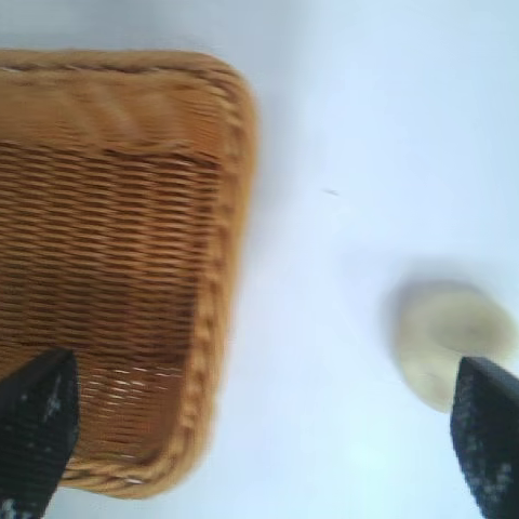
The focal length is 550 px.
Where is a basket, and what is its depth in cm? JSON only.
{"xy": [83, 177], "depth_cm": 32.9}
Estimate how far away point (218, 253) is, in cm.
22.4
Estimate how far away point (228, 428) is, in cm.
31.7
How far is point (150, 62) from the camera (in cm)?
23.9
